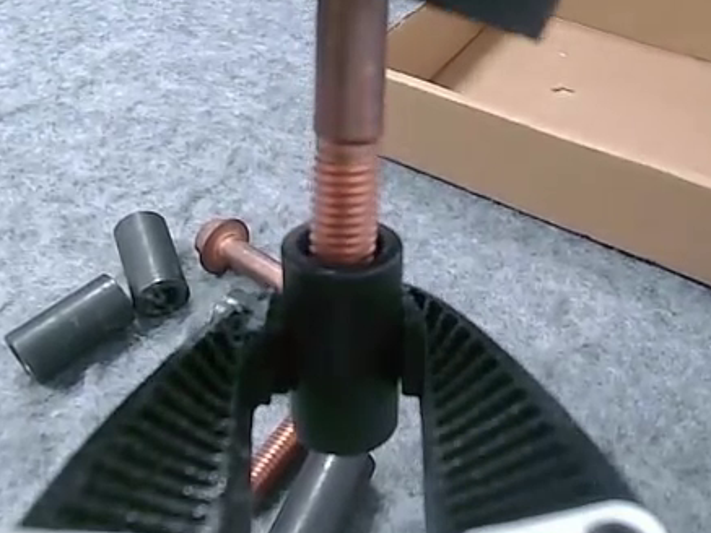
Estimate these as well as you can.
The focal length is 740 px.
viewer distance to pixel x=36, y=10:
0.379 metres.
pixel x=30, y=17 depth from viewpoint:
0.375 metres.
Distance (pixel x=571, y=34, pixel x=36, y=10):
0.271 metres.
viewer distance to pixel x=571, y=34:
0.353 metres.
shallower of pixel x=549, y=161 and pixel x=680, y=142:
Pixel x=549, y=161.
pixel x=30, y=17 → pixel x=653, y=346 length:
0.332 metres.
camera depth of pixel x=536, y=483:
0.090 metres.
